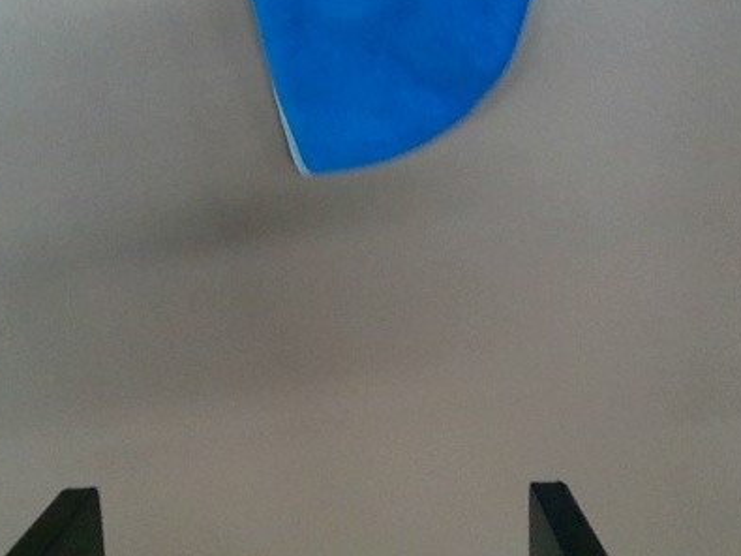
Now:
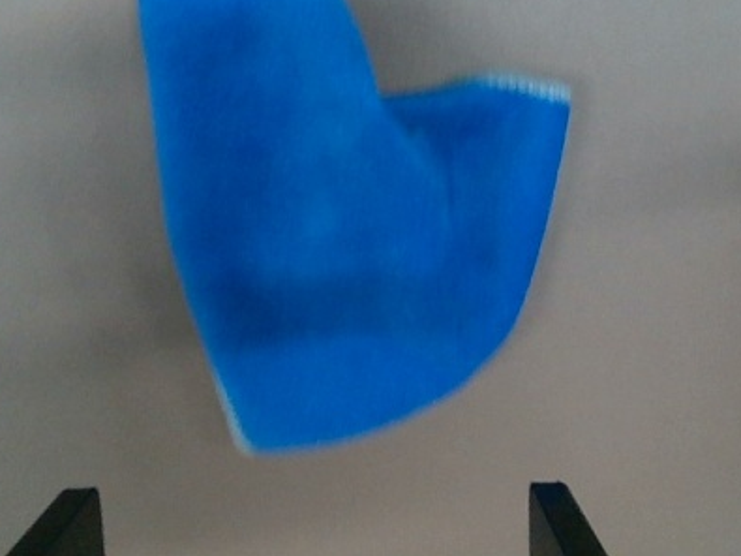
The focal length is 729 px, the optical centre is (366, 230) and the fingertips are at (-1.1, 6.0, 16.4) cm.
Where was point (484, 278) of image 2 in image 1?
[485, 27]
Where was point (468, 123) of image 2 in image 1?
out of view
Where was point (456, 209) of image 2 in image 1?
out of view
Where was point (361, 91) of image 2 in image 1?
out of view
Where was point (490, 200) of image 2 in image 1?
out of view
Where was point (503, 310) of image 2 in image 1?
[499, 54]
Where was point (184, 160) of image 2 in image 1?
out of view
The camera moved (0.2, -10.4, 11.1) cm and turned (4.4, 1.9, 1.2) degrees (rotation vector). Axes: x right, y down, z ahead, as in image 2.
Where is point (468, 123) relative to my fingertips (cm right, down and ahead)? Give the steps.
Same point in image 1: out of view, so can't triangulate
Depth ≈ 28.6 cm
Right of the camera = (x − centre x) × depth / focal length = (468 − 366) × 28.6 / 729 = 4.0 cm
Down from the camera = (y − centre y) × depth / focal length = (123 − 230) × 28.6 / 729 = -4.2 cm
From the fingertips = (right, down, depth) − fingertips = (4.0, -4.2, 28.6) − (-1.1, 6.0, 16.4) = (5.1, -10.2, 12.2) cm
Is that point where the fingertips would close? no
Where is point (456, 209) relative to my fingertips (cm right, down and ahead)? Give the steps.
Same point in image 1: out of view, so can't triangulate
Depth ≈ 29.0 cm
Right of the camera = (x − centre x) × depth / focal length = (456 − 366) × 29.0 / 729 = 3.6 cm
Down from the camera = (y − centre y) × depth / focal length = (209 − 230) × 29.0 / 729 = -0.8 cm
From the fingertips = (right, down, depth) − fingertips = (3.6, -0.8, 29.0) − (-1.1, 6.0, 16.4) = (4.7, -6.8, 12.6) cm
Is that point where the fingertips would close? no
